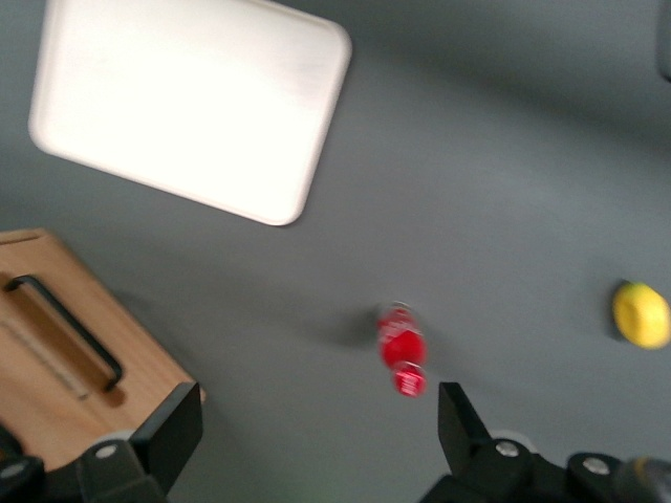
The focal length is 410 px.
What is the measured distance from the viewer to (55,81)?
0.540 meters

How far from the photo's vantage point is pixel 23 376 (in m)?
0.405

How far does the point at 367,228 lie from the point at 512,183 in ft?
0.665

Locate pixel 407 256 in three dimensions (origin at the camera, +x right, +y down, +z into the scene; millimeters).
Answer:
(93, 6, 563)

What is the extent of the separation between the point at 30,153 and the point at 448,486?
0.685 metres

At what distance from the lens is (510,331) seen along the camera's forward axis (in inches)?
22.71

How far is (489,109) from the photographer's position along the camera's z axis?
52.3 centimetres

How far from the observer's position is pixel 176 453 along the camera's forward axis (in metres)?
0.122

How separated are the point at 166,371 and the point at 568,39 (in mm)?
697

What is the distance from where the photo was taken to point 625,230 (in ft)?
1.784

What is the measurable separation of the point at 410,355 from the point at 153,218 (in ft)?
1.304

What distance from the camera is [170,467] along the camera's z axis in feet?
0.385

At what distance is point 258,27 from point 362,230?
0.295m

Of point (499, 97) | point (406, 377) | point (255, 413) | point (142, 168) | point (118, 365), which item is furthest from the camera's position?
point (255, 413)

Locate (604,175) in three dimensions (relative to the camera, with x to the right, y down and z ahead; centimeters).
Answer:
(35.1, -10.2, 53.2)

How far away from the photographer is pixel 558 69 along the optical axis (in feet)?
1.677

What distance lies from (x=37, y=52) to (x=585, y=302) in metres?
0.821

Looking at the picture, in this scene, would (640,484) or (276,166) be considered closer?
(640,484)

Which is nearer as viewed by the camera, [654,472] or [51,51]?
[654,472]

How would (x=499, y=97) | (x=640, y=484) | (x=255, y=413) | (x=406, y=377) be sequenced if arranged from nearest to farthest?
(x=640, y=484), (x=406, y=377), (x=499, y=97), (x=255, y=413)

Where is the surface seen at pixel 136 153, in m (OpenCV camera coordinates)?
(-0.280, -0.135, 0.551)

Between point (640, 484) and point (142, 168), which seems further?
point (142, 168)

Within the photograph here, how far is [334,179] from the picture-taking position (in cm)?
54.8
